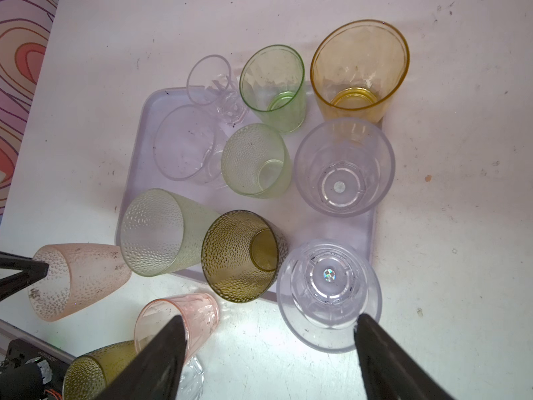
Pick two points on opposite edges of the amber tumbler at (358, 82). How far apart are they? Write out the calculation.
Real span: about 8.7 cm
Opposite edges: (356, 117), (362, 20)
Span in the image = sqrt((362 - 356)^2 + (117 - 20)^2) = 97 px
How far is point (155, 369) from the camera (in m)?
0.070
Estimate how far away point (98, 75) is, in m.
0.461
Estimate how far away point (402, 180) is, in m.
0.261
